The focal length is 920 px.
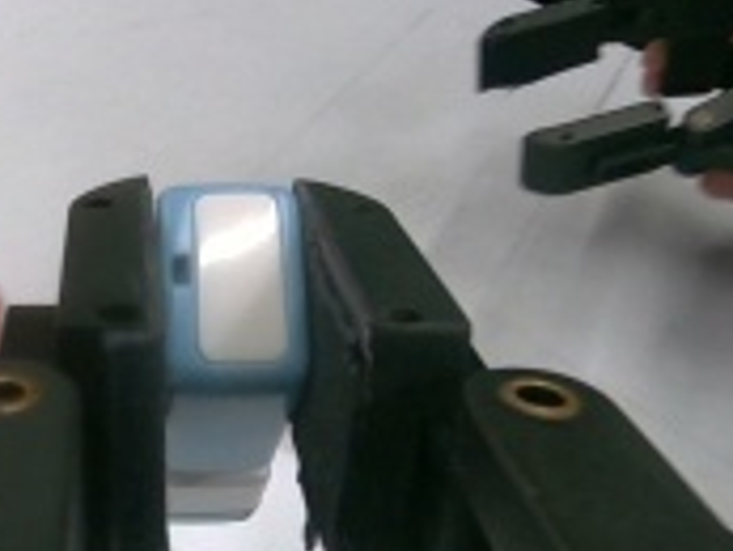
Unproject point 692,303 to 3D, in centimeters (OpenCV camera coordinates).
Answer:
(11.9, 1.2, 38.1)

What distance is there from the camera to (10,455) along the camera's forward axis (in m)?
0.066

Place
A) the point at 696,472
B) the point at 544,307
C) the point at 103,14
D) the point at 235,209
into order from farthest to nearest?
the point at 103,14 → the point at 544,307 → the point at 696,472 → the point at 235,209

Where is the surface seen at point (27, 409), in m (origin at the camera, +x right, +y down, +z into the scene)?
(-0.028, 0.011, 0.072)

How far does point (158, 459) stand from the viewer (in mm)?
86

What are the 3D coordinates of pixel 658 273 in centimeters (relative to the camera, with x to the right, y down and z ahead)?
(10.8, 0.0, 38.7)

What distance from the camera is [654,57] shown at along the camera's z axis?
354mm

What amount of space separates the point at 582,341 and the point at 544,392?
262 millimetres

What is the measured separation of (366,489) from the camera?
0.297ft

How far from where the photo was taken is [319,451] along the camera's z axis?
96 mm

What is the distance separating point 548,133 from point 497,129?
0.127m

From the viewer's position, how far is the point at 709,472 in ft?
1.043

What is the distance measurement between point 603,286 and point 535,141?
0.092 m

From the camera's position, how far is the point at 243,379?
0.099 metres

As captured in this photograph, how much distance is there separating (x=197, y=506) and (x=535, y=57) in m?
0.247

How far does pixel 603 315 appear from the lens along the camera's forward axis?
0.355 meters

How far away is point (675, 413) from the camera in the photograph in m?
0.331

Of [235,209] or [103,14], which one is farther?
[103,14]

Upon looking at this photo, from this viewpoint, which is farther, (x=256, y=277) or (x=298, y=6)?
(x=298, y=6)

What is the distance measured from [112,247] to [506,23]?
25.7 cm

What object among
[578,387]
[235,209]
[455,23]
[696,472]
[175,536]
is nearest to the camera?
[578,387]

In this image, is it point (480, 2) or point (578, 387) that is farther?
point (480, 2)

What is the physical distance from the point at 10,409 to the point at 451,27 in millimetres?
424
